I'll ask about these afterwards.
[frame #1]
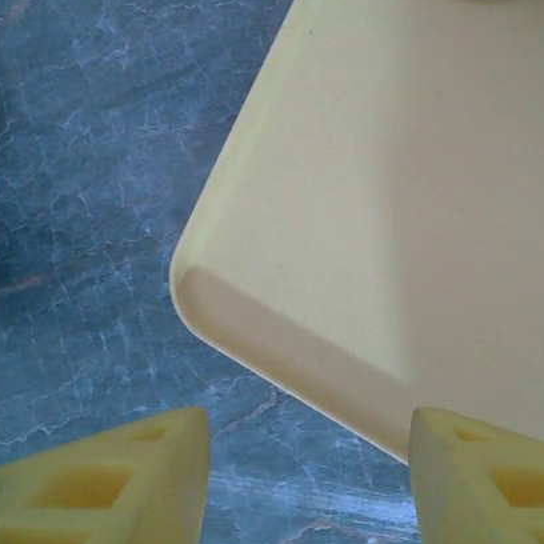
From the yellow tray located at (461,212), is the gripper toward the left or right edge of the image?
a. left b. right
a.
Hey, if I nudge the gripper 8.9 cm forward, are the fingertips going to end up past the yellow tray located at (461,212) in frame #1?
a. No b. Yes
a.
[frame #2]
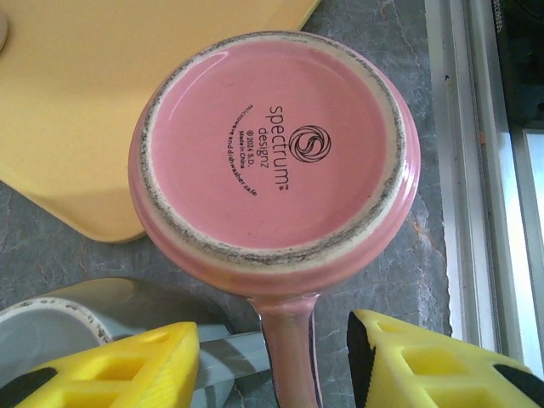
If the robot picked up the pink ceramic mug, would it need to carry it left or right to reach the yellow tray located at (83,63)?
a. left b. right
a.
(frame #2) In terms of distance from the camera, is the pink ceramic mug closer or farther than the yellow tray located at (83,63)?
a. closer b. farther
a.
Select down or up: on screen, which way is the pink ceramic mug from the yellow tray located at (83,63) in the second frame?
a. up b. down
b.
